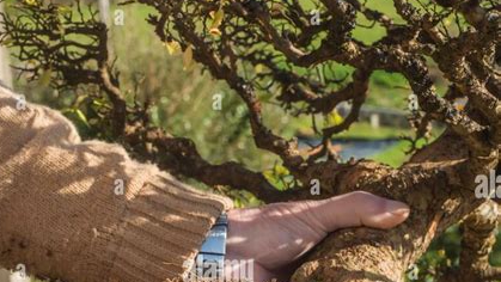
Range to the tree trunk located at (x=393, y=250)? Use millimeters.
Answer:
Roughly 907 millimeters.
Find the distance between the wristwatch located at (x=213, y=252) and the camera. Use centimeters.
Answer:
Roughly 91.0 centimeters.
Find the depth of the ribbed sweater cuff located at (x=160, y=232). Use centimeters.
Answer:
Roughly 89.9 centimeters.
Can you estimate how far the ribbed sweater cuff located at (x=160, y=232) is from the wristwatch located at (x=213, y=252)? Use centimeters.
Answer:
Roughly 3.4 centimeters.
